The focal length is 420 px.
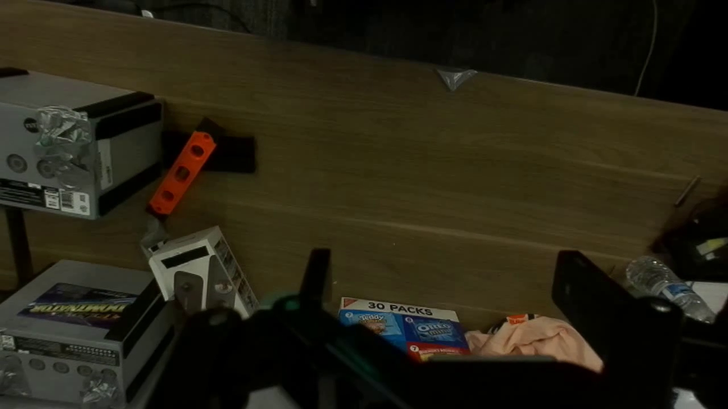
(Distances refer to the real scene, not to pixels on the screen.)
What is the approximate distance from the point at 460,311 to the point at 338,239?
0.971 feet

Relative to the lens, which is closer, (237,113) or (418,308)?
(237,113)

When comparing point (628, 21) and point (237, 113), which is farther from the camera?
point (628, 21)

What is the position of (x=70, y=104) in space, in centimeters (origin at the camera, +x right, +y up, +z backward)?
(-37.9, 13.3, -53.5)

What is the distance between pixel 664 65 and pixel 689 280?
0.92 m

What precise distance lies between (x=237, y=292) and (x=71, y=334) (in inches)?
9.95

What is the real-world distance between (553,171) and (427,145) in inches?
8.79

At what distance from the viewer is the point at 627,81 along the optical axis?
137.8 cm

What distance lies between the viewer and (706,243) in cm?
70.9

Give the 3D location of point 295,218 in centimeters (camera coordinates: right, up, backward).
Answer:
(-13.0, -2.2, -77.4)

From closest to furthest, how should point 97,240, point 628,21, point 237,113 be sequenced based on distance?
1. point 237,113
2. point 97,240
3. point 628,21

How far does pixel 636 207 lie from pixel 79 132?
86.7 cm

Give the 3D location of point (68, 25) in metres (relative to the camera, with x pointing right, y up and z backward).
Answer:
(-0.459, 0.282, -0.646)

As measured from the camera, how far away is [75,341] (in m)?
0.63

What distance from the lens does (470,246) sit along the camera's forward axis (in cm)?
79.2

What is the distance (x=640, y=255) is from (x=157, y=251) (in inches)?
34.86

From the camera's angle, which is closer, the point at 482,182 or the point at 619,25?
the point at 482,182

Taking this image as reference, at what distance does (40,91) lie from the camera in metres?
0.58

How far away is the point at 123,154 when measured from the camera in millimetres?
588

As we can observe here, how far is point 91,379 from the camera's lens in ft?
2.15

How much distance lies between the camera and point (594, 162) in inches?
28.08

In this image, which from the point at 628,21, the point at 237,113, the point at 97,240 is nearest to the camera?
the point at 237,113

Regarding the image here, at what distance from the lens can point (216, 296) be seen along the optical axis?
2.499ft
